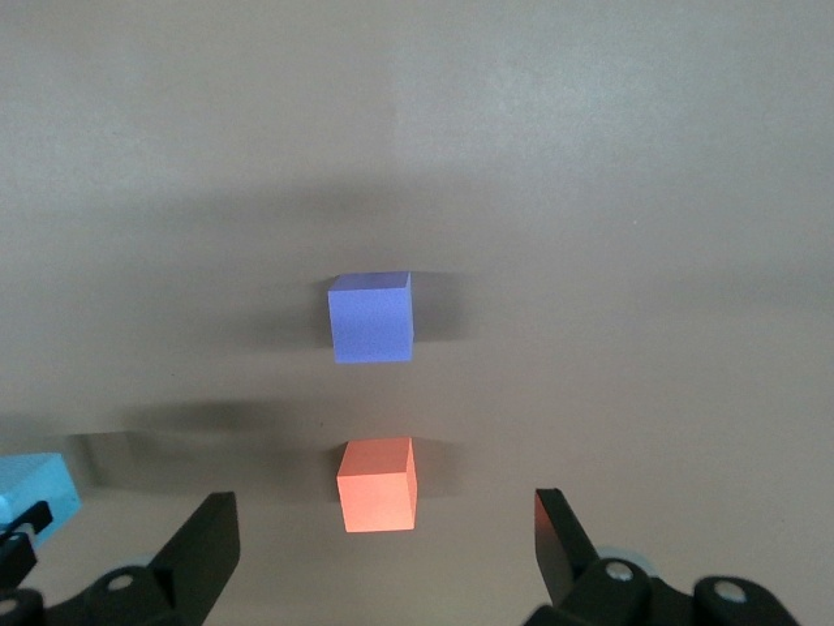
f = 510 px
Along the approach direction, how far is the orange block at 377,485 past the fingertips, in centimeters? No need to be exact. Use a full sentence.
For the fingertips to be even with the orange block at 377,485, the arm must advance 26 centimeters.
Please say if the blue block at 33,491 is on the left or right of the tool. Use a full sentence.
The side of the gripper that the blue block at 33,491 is on is the left.
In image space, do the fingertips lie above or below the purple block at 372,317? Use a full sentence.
The fingertips appear below the purple block at 372,317 in the photo.
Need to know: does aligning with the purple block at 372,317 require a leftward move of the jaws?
yes
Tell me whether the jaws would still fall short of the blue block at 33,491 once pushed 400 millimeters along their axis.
no
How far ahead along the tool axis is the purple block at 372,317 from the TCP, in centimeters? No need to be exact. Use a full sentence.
Along where the gripper points, the separation between its tips and the purple block at 372,317 is 23 centimeters.
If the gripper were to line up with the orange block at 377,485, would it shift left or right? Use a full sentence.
The orange block at 377,485 lies to the gripper's left.
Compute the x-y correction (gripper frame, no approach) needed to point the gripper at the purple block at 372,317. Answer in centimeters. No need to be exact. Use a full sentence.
To line the gripper up with the purple block at 372,317 in its own frame, it should move 2 centimeters to the left and 3 centimeters up.
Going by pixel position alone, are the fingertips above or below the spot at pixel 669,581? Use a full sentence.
The fingertips appear above the spot at pixel 669,581 in the image.
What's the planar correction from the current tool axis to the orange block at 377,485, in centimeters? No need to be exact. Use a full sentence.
To center the orange block at 377,485 on the tool axis, the gripper moves 2 centimeters to the left and 12 centimeters down.
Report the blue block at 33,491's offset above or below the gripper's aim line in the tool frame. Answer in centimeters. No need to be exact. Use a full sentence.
The up/down offset of the blue block at 33,491 from the tool axis, in the tool frame, is 11 centimeters down.
